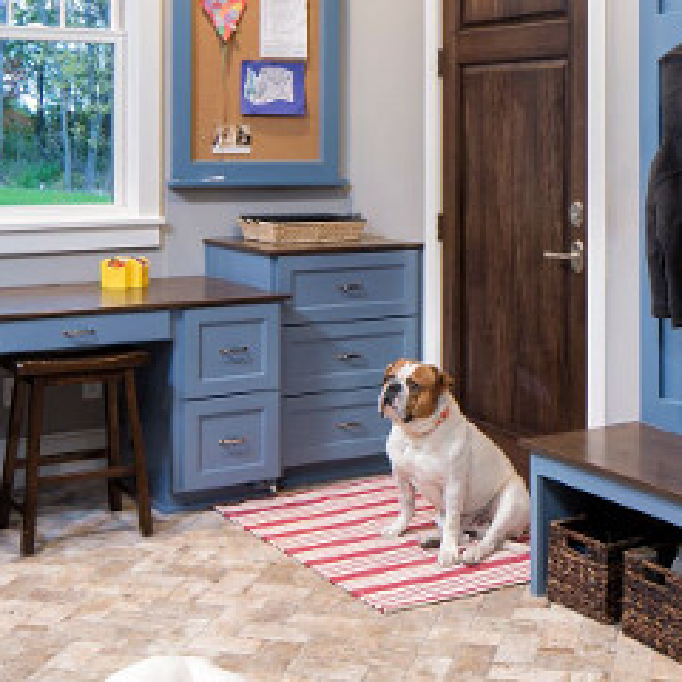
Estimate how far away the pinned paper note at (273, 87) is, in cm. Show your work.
Endpoints: (239, 87), (306, 87)
Physical size ≈ 27.1 cm
Size in the image = 306 - 239 = 67 px
Focal length ≈ 1340 px
Distance = focal length * physical size / size in the image = 1340 * 27.1 / 67 = 542.0 cm
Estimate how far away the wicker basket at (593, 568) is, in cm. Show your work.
Endpoints: (603, 511), (603, 624)
Physical size ≈ 30.6 cm
Size in the image = 624 - 511 = 113 px
Distance = focal length * physical size / size in the image = 1340 * 30.6 / 113 = 362.9 cm
